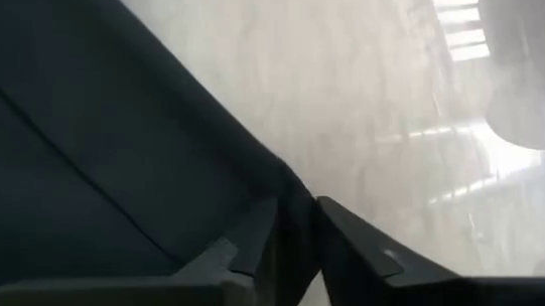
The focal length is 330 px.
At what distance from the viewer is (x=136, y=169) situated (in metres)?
0.099

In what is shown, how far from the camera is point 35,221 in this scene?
0.093 metres

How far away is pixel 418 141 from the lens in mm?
111

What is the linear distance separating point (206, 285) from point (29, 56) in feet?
0.323

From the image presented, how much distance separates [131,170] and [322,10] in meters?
0.080

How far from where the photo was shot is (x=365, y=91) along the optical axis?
0.108 metres

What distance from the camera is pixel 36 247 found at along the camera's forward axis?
3.67 inches

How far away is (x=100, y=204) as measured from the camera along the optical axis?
97mm

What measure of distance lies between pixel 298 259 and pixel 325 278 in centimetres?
1.3

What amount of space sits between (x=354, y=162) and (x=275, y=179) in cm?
2.7

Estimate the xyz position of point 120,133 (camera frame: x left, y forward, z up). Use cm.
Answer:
(4.7, 9.9, 0.6)

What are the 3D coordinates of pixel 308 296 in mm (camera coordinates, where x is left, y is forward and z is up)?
(-11, 101, -45)

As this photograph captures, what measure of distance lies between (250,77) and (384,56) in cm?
4.6

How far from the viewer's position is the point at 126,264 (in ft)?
0.321

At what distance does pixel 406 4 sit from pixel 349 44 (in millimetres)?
28

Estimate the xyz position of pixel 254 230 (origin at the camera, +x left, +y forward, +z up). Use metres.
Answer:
(0.004, 0.078, -0.019)

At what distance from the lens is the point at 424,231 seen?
0.111 meters

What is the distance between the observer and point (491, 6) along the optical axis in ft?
0.399
